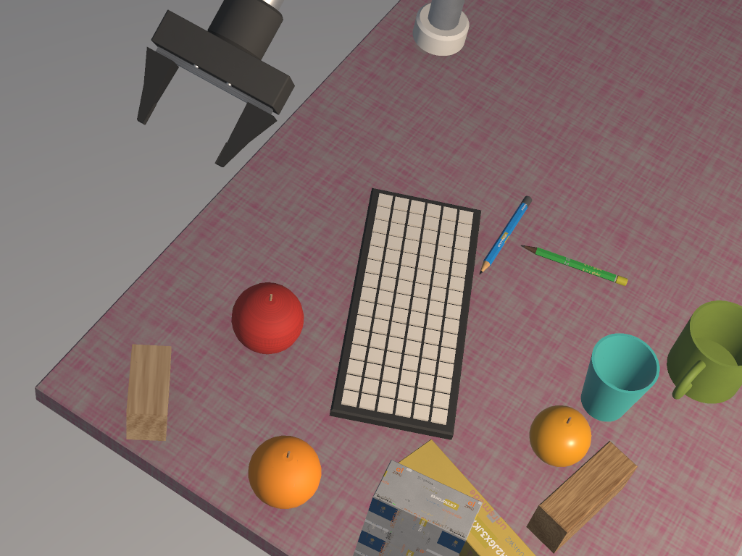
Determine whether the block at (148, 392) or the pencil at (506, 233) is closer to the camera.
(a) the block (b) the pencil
(a) the block
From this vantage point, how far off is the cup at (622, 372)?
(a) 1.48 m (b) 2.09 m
(a) 1.48 m
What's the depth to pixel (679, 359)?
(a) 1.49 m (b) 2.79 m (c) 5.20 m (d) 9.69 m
(a) 1.49 m
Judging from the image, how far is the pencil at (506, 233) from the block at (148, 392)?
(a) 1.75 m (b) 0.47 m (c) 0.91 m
(b) 0.47 m
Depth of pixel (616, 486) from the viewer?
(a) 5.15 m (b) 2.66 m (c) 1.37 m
(c) 1.37 m
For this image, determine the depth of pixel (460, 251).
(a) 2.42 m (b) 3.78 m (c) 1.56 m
(c) 1.56 m
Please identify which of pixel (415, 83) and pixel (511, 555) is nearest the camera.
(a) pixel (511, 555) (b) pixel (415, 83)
(a) pixel (511, 555)
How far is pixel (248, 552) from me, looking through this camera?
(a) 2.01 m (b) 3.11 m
(a) 2.01 m
